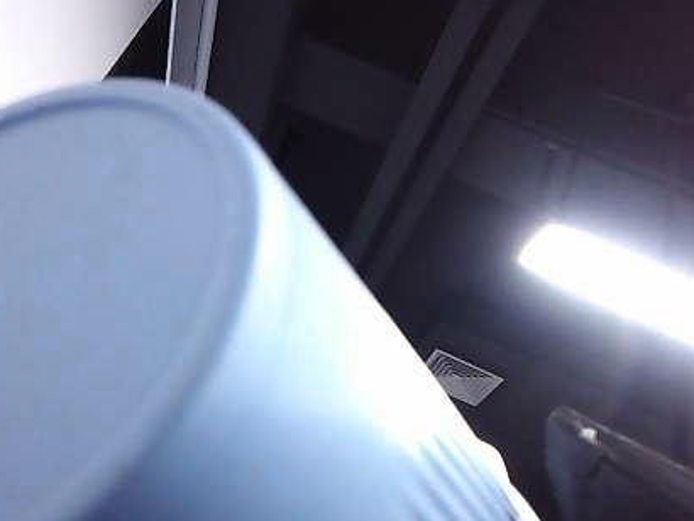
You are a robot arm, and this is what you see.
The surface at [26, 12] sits 101 cm from the camera.
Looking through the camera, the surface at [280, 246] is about 8 cm away.
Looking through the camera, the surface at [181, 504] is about 7 cm away.
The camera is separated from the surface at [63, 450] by 7 cm.
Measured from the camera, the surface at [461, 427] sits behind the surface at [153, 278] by 3 cm.
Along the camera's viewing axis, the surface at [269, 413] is 8 cm out.
